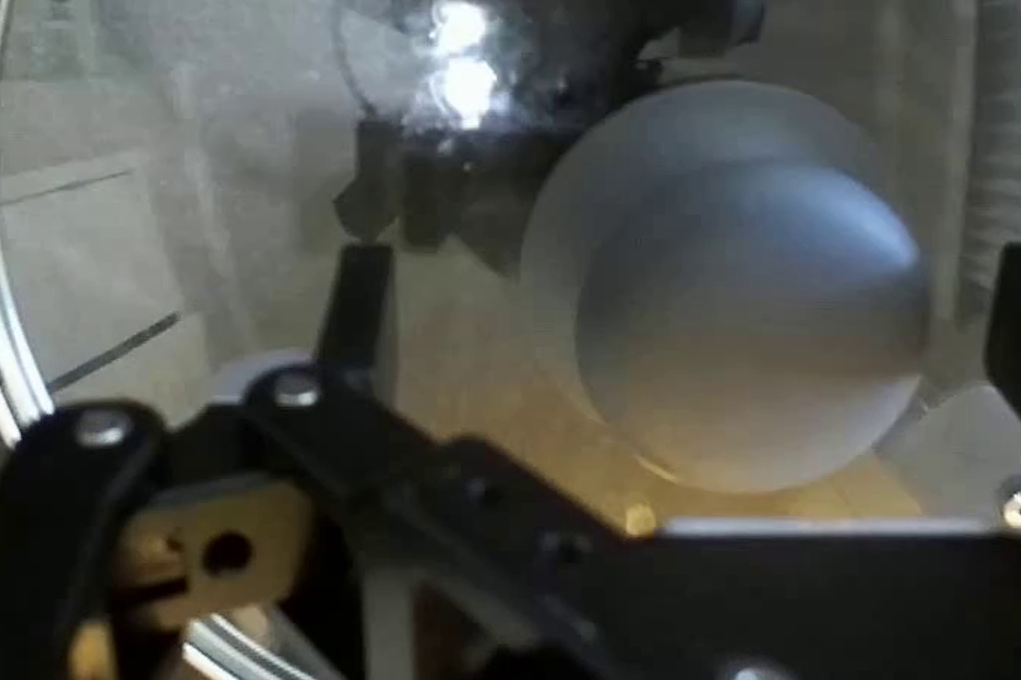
I'm curious how wide the knob located at <748, 323> is. Tell me briefly.
The span of the knob located at <748, 323> from edge to edge is 4.9 centimetres.

camera to the knob located at <748, 323> distance pls
Tell me briefly.
The camera is separated from the knob located at <748, 323> by 15.4 centimetres.

